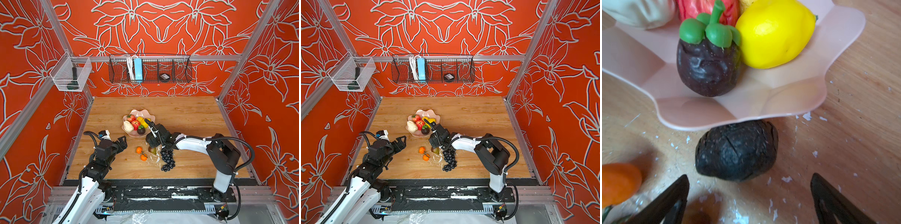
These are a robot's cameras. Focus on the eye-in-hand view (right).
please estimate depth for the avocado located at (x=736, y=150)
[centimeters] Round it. 10 centimeters
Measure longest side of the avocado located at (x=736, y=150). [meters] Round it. 0.07 meters
